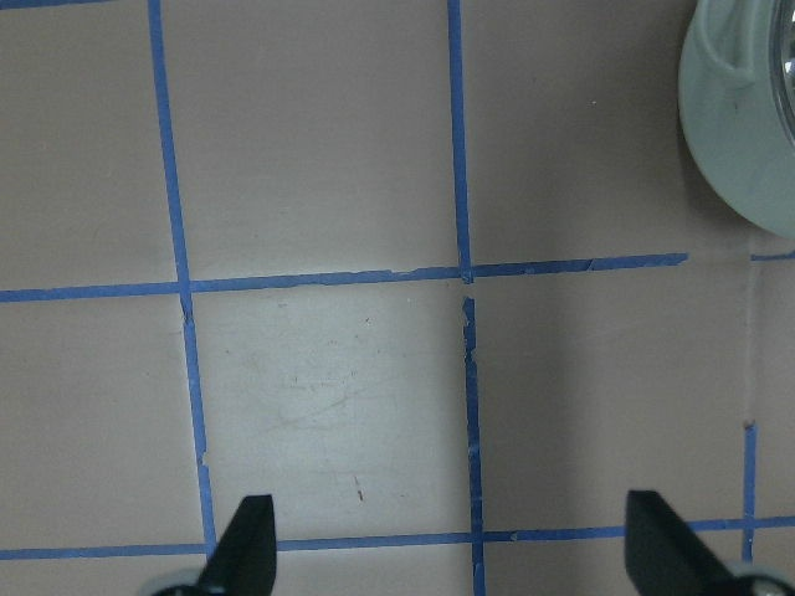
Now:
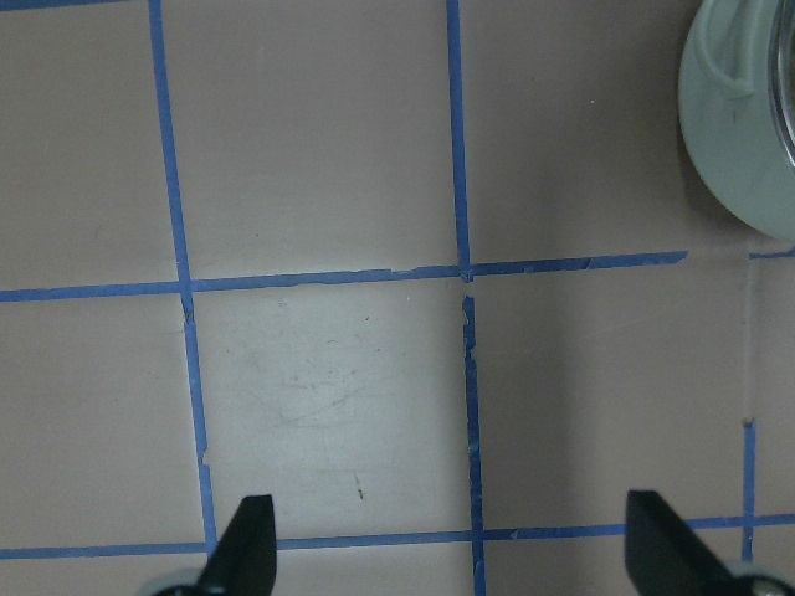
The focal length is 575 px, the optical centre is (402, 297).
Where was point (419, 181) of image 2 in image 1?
[419, 182]
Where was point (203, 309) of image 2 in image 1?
[202, 310]
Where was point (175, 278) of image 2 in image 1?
[174, 279]
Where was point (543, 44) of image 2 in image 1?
[544, 44]
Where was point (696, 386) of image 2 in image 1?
[697, 388]
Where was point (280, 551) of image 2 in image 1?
[279, 552]
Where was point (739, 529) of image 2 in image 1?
[740, 531]
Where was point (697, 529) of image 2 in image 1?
[698, 531]
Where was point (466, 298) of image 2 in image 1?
[467, 300]
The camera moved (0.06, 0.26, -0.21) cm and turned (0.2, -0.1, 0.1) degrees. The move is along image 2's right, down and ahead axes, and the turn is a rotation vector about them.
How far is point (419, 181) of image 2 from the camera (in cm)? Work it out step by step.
In image 1: (419, 182)
Lens distortion: small
Without the rotation = (419, 182) rotated by (-0.2, 0.1, -0.1) degrees = (420, 184)
Disparity in y = 184 - 181 = 3 px, too small to triangulate
Depth by eye ~ 47.6 cm
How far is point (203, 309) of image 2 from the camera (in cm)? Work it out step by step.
In image 1: (202, 310)
Lens distortion: small
Without the rotation = (202, 310) rotated by (-0.2, 0.1, -0.1) degrees = (203, 312)
Disparity in y = 312 - 309 = 3 px, too small to triangulate
Depth by eye ~ 49.3 cm
